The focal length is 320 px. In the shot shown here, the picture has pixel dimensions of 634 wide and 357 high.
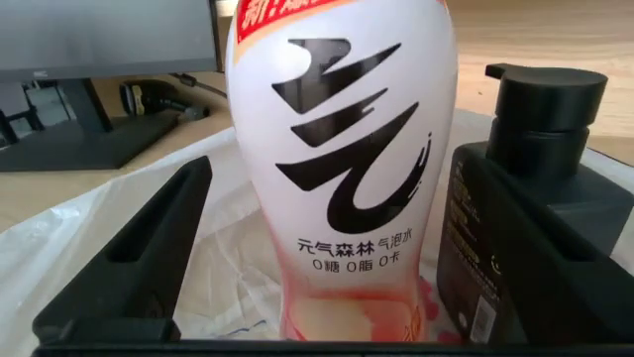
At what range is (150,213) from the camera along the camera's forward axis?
88 mm

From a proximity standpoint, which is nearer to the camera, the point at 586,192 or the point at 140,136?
the point at 586,192

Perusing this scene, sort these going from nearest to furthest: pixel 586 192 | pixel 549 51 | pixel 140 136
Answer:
1. pixel 586 192
2. pixel 549 51
3. pixel 140 136

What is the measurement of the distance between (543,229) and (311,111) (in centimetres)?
7.0

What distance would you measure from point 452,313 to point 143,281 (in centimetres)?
17.5

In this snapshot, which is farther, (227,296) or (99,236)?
(227,296)

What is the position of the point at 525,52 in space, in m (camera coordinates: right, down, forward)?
(0.238, -0.145, 0.380)

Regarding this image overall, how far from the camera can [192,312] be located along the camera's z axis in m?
0.21

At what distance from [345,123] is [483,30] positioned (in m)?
0.40

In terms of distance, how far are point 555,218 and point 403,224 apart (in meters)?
0.04

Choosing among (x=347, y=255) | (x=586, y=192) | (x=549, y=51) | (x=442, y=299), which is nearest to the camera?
(x=347, y=255)

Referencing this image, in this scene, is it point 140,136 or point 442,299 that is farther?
point 140,136

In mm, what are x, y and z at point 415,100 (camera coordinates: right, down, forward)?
(21, -17, 72)

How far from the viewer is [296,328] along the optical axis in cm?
12.6

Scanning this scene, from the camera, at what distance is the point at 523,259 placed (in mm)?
90

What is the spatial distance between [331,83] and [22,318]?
0.17 meters

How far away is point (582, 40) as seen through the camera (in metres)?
0.35

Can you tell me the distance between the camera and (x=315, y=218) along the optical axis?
0.09m

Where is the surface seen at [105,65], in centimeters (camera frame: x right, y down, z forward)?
(-27.5, -14.6, 42.7)

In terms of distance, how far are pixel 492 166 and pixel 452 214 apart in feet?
0.21

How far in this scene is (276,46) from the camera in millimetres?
68

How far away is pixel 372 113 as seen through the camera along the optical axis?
0.232 ft

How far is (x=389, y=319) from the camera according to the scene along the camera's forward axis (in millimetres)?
116
